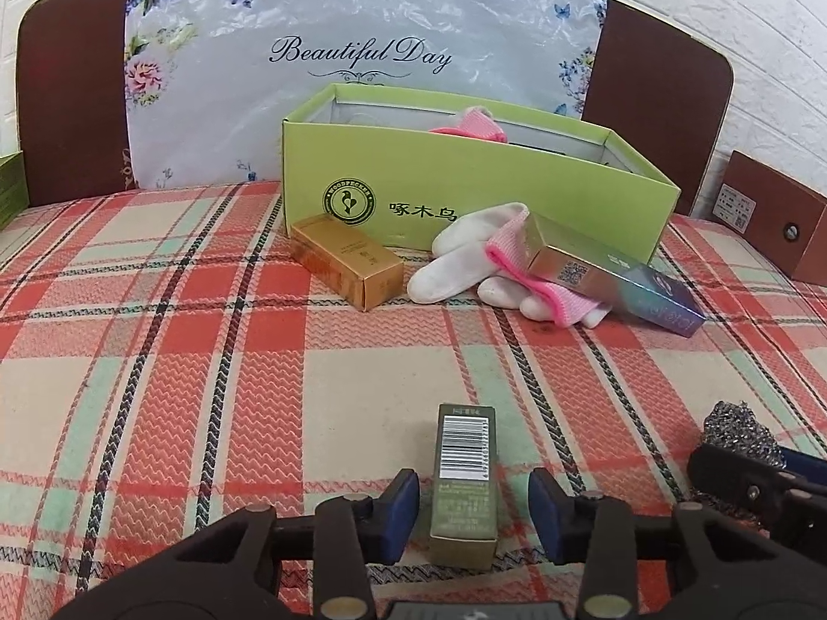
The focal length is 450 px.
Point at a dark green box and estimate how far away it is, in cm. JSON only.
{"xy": [462, 539], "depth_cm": 13.5}
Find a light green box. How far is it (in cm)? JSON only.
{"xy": [362, 159], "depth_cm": 25.8}
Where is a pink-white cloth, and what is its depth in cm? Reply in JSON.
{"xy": [506, 248], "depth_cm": 25.8}
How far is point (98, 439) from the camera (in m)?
0.147
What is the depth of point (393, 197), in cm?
27.9
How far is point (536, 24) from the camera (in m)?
0.350
